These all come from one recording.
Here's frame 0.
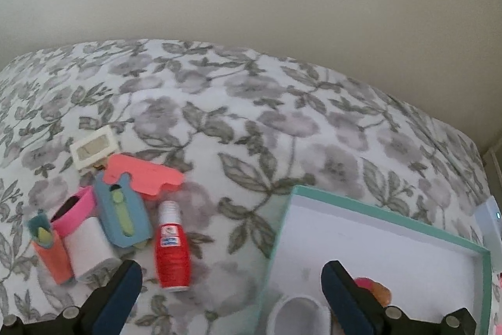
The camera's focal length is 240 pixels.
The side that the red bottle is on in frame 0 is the left.
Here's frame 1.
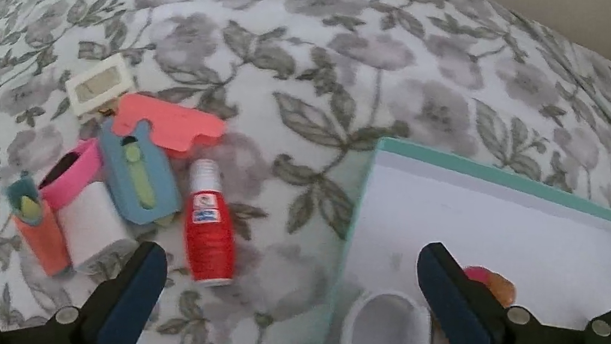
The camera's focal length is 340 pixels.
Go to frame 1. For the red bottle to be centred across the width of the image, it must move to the right.
